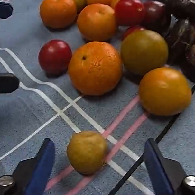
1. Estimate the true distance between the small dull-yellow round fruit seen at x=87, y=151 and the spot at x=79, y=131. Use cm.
3.2 cm
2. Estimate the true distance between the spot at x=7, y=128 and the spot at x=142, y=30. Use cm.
13.4 cm
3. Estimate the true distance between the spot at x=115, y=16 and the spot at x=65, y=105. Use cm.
10.0 cm
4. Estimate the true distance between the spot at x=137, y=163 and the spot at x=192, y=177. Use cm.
5.5 cm
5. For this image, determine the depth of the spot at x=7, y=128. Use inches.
5.8 in
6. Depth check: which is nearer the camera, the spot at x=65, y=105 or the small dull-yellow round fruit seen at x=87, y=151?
the small dull-yellow round fruit seen at x=87, y=151
